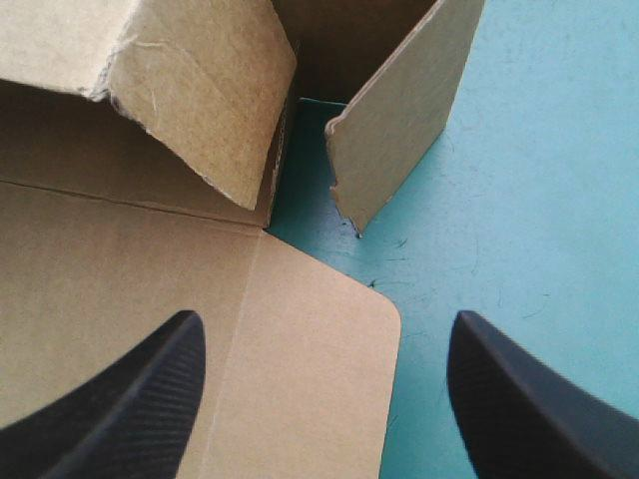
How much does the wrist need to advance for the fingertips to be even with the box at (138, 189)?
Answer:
21.7 cm.
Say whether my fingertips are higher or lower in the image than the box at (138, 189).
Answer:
Lower.
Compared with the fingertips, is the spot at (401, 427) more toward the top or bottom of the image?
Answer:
Bottom.
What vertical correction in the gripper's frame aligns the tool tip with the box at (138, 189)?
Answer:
2.8 cm down.
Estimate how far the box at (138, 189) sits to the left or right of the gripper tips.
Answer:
12.4 cm left.
